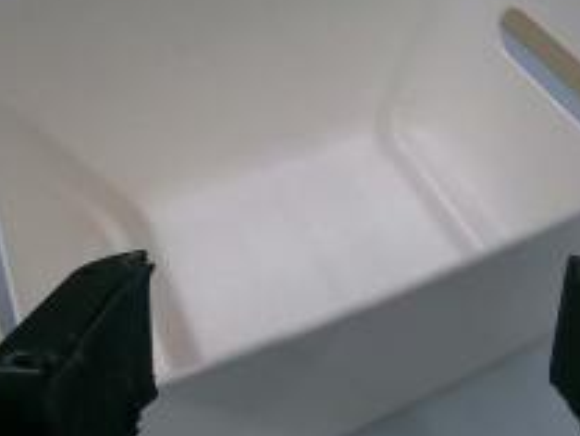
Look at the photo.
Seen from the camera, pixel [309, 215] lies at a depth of 35.4 centimetres.
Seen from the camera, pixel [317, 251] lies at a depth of 34.0 centimetres.
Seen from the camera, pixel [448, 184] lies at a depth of 36.1 centimetres.
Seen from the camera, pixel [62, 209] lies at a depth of 31.1 centimetres.
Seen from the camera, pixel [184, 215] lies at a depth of 35.4 centimetres.
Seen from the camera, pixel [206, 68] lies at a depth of 30.5 centimetres.
